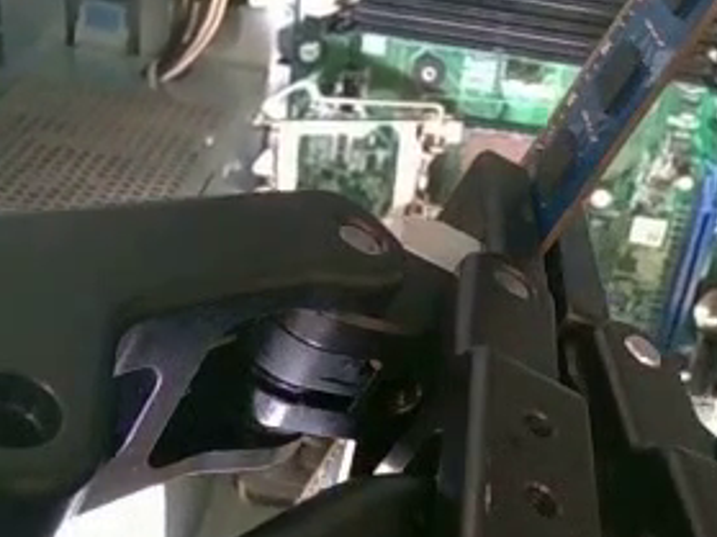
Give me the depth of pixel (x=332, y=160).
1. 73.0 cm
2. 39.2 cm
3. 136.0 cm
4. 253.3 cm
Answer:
2.
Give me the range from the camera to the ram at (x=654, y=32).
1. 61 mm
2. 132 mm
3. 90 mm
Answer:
2.
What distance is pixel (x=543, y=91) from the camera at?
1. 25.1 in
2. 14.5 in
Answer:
2.
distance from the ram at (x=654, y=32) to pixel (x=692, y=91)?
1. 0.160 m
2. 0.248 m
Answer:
2.
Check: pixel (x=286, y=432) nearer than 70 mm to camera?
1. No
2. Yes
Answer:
1.
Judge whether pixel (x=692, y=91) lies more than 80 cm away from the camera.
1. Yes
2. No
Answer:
2.
